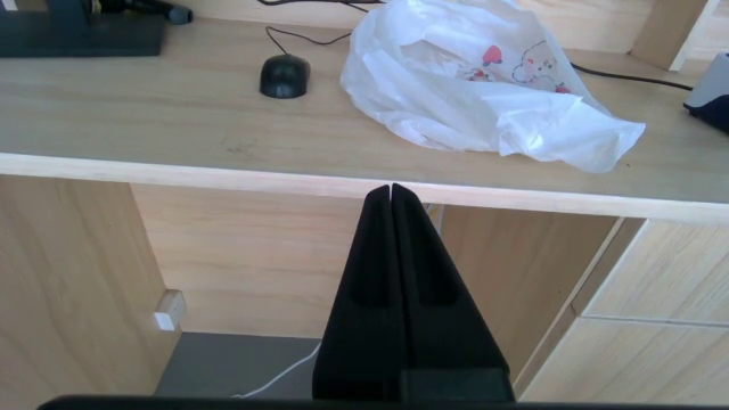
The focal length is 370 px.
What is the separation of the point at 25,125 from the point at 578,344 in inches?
22.27

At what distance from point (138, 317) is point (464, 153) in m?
0.97

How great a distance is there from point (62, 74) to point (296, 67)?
264 mm

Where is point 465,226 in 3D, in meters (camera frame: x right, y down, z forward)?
(0.189, 0.028, 0.701)

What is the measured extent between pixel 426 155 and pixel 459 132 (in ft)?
0.10

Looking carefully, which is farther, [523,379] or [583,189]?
[523,379]

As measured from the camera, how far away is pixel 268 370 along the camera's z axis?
1.11 m

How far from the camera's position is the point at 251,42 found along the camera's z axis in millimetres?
559

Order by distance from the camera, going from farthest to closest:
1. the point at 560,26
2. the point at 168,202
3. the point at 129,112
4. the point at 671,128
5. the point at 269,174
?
the point at 168,202 > the point at 560,26 > the point at 671,128 > the point at 129,112 > the point at 269,174

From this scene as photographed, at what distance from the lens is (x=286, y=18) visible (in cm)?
65.1

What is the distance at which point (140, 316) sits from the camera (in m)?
0.95

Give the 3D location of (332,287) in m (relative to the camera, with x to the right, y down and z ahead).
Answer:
(-0.093, 0.214, 1.047)

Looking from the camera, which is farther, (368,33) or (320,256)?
(320,256)

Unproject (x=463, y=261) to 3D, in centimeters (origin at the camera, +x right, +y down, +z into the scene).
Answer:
(18.5, 9.4, 70.3)

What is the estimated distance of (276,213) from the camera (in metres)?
0.89

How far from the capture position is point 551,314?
408mm

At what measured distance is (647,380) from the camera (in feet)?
1.43

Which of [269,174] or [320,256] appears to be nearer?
[269,174]

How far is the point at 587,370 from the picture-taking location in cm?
42.4

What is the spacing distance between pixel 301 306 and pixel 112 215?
21.43 inches

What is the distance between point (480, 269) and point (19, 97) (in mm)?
626

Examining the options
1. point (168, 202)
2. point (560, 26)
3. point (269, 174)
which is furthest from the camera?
point (168, 202)

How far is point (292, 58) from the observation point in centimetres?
41.1
